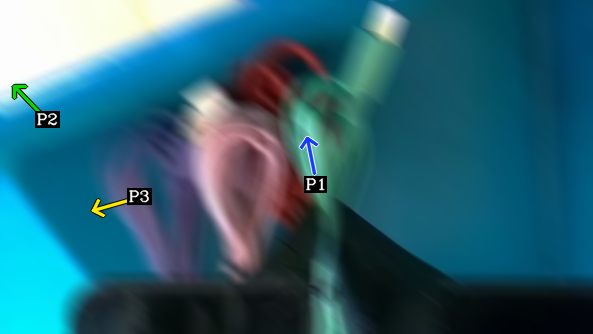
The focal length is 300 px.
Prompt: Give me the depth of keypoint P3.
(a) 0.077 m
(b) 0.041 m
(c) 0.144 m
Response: (c)

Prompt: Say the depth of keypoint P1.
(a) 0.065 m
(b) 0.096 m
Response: (b)

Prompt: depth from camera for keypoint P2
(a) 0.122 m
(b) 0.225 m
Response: (a)

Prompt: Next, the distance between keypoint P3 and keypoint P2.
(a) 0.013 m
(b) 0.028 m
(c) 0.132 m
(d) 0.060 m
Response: (d)

